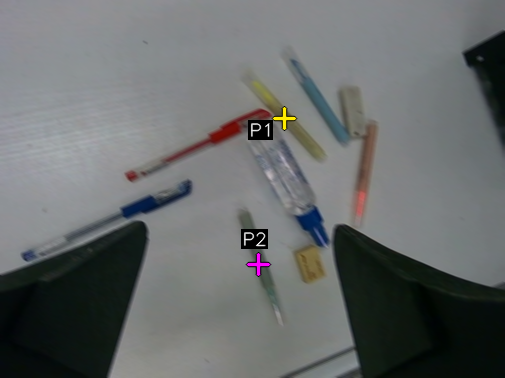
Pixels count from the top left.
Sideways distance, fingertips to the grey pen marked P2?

1.5 centimetres to the right.

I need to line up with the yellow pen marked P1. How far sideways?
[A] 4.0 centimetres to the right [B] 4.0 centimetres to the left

[A]

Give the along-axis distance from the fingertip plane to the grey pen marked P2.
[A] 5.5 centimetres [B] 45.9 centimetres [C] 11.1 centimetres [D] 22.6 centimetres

[A]

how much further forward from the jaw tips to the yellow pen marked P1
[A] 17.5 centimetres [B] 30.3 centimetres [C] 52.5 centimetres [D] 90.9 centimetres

[A]

